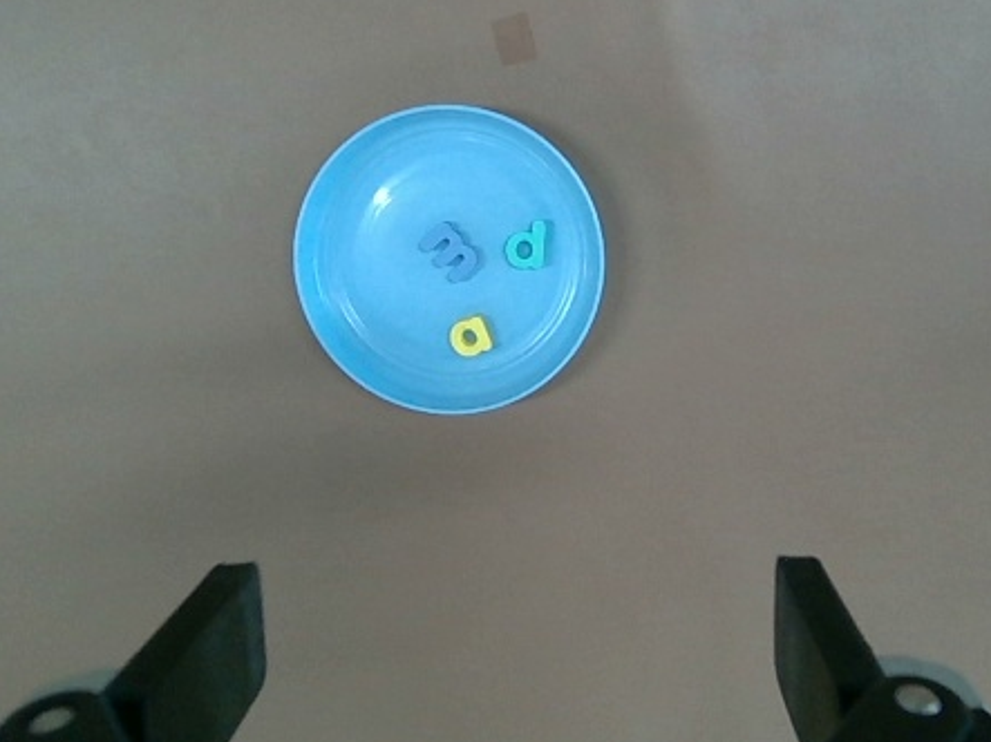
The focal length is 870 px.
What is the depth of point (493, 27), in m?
0.556
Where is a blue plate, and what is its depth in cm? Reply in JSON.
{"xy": [448, 249], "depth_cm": 56.6}
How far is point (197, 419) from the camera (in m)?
0.594
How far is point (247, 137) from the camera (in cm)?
57.0
